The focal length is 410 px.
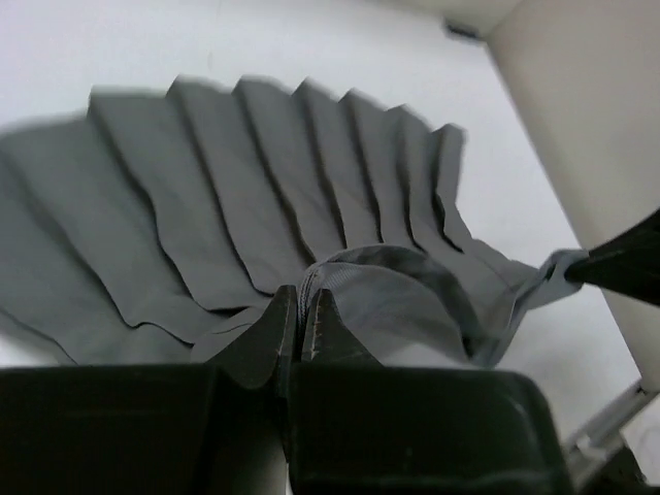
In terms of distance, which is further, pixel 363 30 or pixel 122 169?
pixel 363 30

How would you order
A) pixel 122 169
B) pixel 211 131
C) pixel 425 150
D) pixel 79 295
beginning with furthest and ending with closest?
1. pixel 425 150
2. pixel 211 131
3. pixel 122 169
4. pixel 79 295

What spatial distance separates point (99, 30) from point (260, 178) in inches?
7.95

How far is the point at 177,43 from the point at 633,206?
71.5 cm

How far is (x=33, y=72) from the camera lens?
32.9 cm

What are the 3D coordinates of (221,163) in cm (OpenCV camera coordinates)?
(-9.1, -7.9, 36.4)

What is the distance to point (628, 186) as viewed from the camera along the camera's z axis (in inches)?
25.82

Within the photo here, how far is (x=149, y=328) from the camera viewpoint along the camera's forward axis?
28.8cm

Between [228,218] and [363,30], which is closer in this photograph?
[228,218]

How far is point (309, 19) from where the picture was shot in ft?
1.75

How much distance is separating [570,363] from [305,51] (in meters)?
0.56

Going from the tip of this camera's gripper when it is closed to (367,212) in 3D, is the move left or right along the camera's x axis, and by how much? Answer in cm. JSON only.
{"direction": "right", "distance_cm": 5.3}

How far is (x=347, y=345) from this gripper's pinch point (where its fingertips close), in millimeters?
61

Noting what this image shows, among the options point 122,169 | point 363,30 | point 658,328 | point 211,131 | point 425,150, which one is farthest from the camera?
point 658,328

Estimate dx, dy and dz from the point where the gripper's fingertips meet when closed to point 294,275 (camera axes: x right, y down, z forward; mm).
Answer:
(-19, 5, 208)

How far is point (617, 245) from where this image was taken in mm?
335

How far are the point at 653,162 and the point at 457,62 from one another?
349 millimetres

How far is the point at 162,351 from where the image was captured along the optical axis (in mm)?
282

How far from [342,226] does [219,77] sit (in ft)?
0.67

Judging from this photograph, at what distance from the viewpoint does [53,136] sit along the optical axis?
0.31m

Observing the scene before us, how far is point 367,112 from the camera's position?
47.4cm

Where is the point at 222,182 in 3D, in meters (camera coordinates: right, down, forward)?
(-0.088, -0.061, 0.356)

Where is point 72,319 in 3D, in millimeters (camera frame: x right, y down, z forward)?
(-170, 46, 274)

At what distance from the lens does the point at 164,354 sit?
0.926ft

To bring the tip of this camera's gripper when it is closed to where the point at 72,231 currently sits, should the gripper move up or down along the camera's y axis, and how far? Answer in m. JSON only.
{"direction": "up", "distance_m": 0.031}

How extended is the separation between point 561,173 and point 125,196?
2.374 feet

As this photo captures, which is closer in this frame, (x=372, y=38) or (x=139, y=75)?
(x=139, y=75)
